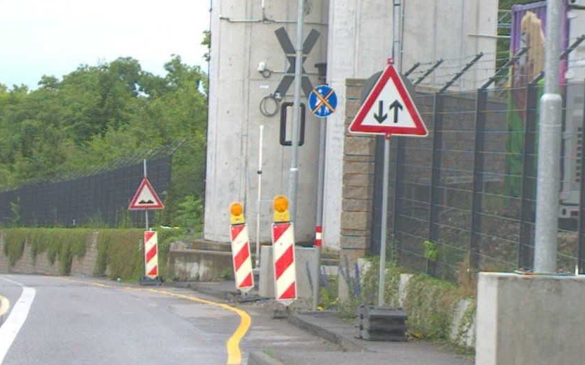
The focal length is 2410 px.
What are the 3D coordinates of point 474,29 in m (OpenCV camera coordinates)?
(4.03, -3.34, 53.46)

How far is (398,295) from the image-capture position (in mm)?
29232

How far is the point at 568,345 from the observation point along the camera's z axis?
17269 millimetres

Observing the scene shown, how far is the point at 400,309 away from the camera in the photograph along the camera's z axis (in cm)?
2792

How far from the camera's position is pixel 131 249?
77.4m

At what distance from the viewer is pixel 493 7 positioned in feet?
186

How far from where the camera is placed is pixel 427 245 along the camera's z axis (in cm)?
2839

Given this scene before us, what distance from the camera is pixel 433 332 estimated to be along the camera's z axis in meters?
26.4

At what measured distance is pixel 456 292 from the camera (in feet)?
83.9

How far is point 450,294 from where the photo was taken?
84.4ft
